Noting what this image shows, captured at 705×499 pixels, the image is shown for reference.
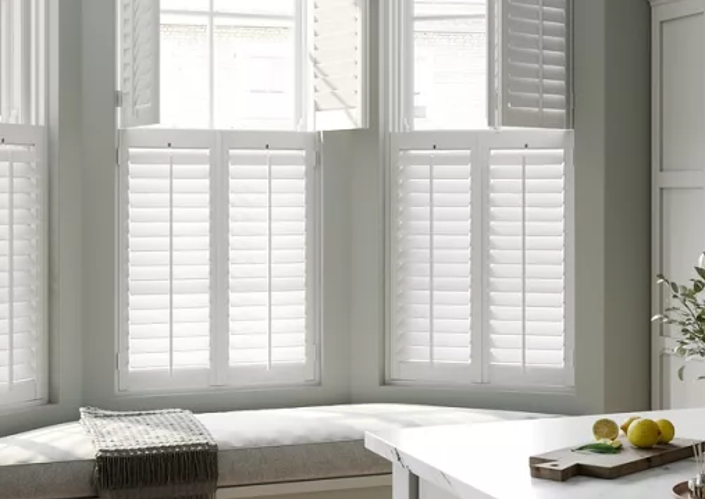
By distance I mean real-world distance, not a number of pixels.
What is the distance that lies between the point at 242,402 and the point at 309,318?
1.38 ft

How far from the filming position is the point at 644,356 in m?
4.72

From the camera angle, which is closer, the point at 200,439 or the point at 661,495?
the point at 661,495

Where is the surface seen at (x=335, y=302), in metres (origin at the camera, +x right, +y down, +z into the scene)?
(-0.07, 0.21, 4.82)

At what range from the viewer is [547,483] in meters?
2.22

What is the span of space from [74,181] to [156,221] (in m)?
0.34

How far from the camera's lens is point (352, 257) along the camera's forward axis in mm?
4844

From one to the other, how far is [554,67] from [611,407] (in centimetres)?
135

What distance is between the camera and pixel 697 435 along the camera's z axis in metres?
2.58

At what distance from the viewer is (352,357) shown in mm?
4848

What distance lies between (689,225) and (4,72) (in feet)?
8.48

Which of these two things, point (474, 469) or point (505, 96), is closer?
point (474, 469)

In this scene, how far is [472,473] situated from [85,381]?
8.40 feet

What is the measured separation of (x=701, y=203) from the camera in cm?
438

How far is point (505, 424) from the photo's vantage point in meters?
2.80

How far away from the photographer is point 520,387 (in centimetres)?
475

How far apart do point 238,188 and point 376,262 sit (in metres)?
0.63

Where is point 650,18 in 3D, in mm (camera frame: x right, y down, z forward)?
(1177, -913, 4693)

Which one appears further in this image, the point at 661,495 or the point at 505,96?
the point at 505,96

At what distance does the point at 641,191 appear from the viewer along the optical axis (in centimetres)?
471

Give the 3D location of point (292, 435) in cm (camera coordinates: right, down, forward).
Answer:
(-21, 66, 425)
